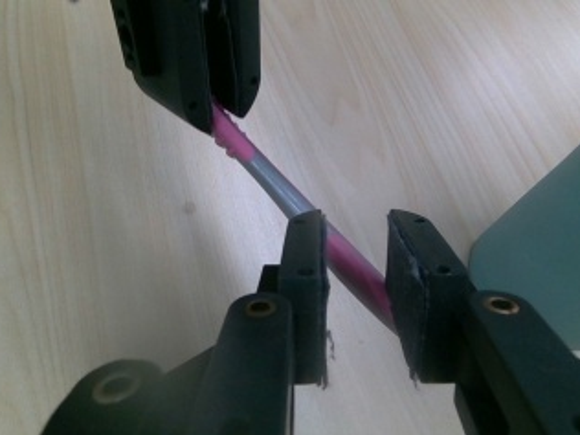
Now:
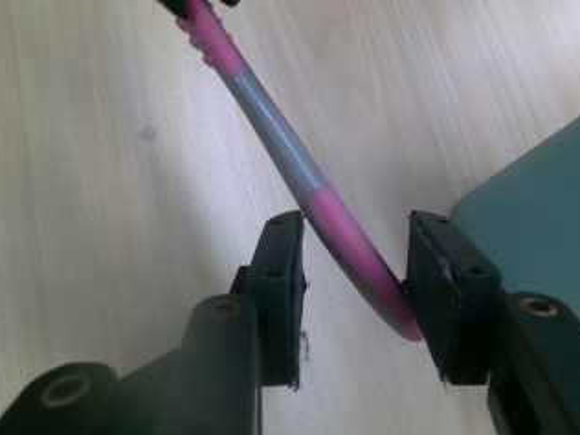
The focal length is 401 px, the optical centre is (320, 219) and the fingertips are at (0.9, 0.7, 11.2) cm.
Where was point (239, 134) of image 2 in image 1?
[266, 201]
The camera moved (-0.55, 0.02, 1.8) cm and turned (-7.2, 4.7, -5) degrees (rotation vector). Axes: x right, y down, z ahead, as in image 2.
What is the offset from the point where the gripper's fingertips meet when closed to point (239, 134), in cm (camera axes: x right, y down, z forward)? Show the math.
In image 1: (266, 201)
Lens distortion: small
Without the rotation = (266, 201) rotated by (7.2, -4.7, 5) degrees = (235, 143)
Disparity in y = 143 − 134 = 9 px, too small to triangulate
Depth ≈ 17.7 cm
Right of the camera = (x − centre x) × depth ÷ focal length = (239 − 320) × 17.7 ÷ 401 = -3.6 cm
Down from the camera = (y − centre y) × depth ÷ focal length = (134 − 219) × 17.7 ÷ 401 = -3.8 cm
Offset = (right, down, depth) − fingertips = (-3.6, -3.8, 17.7) − (0.9, 0.7, 11.2) = (-4.5, -4.5, 6.5) cm
Is that point where the fingertips would close? no
